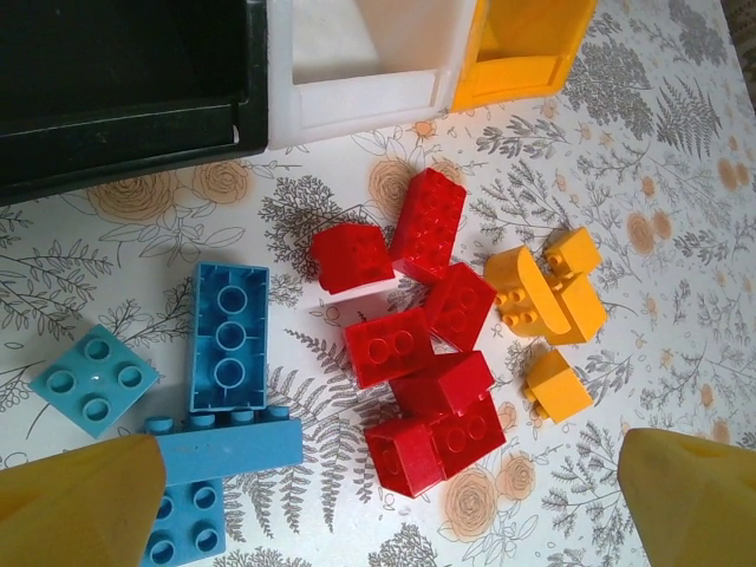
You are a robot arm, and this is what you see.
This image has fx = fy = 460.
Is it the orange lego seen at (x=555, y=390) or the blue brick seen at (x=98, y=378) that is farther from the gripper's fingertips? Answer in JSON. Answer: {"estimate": "orange lego"}
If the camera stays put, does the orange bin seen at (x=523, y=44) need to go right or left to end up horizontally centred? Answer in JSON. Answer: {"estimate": "left"}
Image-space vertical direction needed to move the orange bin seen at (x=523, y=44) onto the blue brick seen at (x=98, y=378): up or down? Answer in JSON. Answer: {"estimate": "down"}
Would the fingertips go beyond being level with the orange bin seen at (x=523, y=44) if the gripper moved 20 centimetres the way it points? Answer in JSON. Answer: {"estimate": false}
